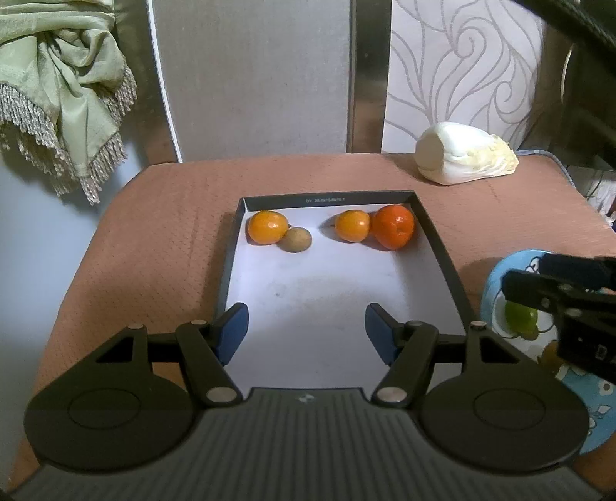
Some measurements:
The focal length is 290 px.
- Which is farther away in this picture, point [375, 321] or point [169, 74]?
- Point [169, 74] is deeper.
- Farther one, point [196, 101] or point [360, 343]?
- Looks like point [196, 101].
- Between point [196, 101] and point [169, 74], how far is it? [metres]
- It's about 0.063 m.
- Can you tell how far point [292, 458] is from the camera? [metres]
- It's 0.041 m away.
